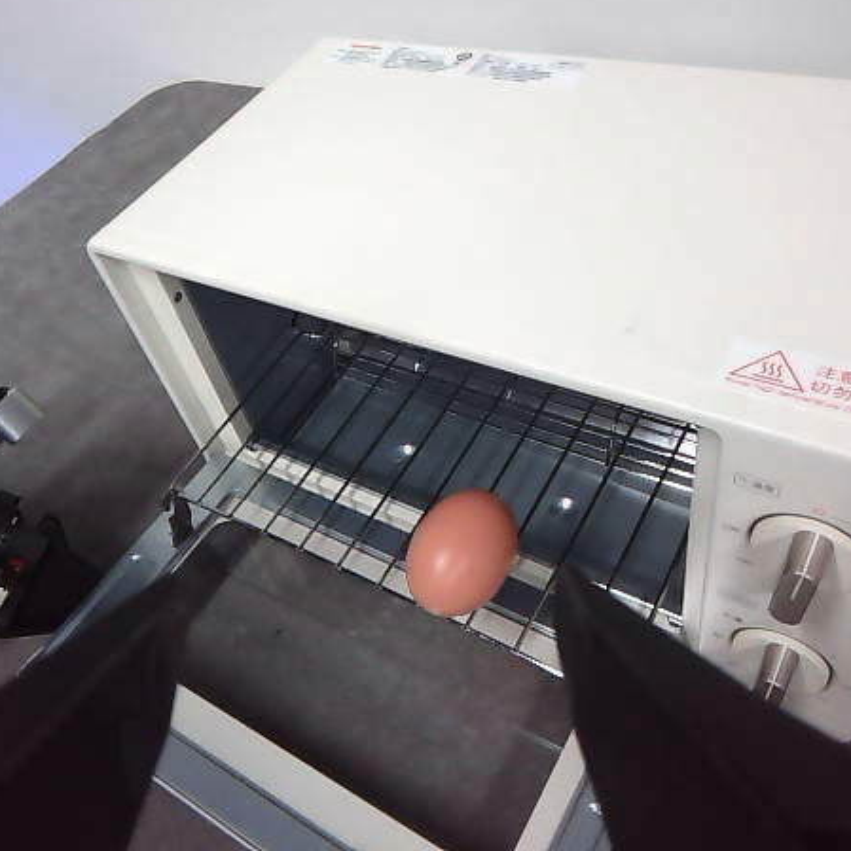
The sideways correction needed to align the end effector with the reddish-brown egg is 1.6in right.
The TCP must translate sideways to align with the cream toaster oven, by 2.9in right.
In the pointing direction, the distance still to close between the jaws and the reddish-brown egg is 8.7in.
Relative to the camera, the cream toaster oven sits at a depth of 14.1in.
